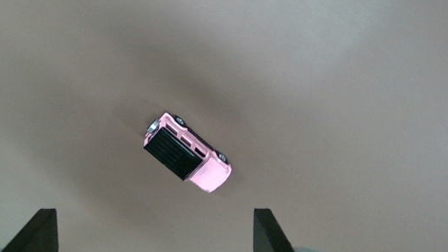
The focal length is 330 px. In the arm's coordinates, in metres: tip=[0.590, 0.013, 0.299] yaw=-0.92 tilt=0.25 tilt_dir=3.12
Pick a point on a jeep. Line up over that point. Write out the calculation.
Jeep: pixel (187, 152)
Where the gripper would land: (204, 72)
Offset right in the picture: about -0.016 m
Offset up in the picture: about -0.093 m
Picture right, in the arm's axes = (cos(yaw), sin(yaw)) = (cos(-0.92), sin(-0.92)) = (0.606, -0.796)
Picture up, in the arm's axes = (-sin(yaw), cos(yaw)) = (0.796, 0.606)
Move = offset right * picture right + offset up * picture up = -0.016 * (0.606, -0.796) + (-0.093) * (0.796, 0.606) = (-0.084, -0.044) m
Target = tip + move = (0.590, 0.013) + (-0.084, -0.044) = (0.506, -0.031) m
Length of the move = sqrt((-0.084)^2 + (-0.044)^2) = 0.095 m
Lined up before moving (within 0.02 m)? 0.095 >= 0.02, so no
